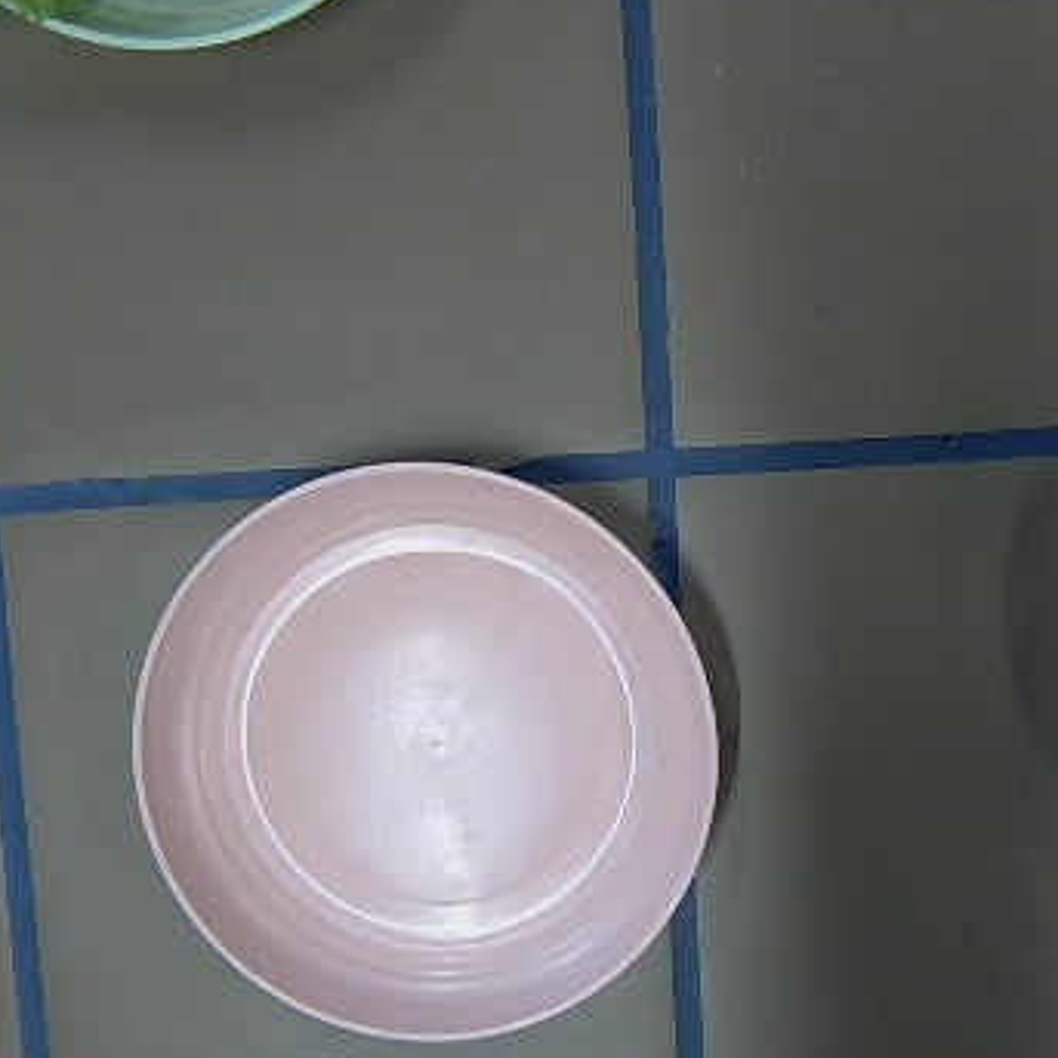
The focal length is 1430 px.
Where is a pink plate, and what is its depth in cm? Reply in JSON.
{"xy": [424, 723], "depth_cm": 51.2}
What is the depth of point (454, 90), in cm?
49.0
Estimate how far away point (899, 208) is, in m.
0.489
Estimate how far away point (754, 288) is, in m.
0.494
